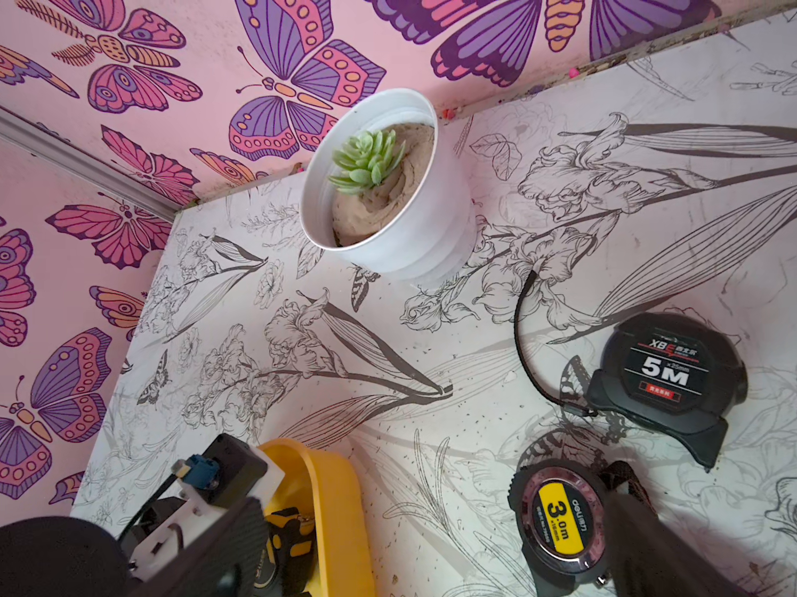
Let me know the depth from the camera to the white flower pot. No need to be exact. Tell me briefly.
Around 10 in.
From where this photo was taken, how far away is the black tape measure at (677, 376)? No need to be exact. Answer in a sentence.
It's 8 in away.
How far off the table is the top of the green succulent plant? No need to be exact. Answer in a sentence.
Its top is 5 in up.
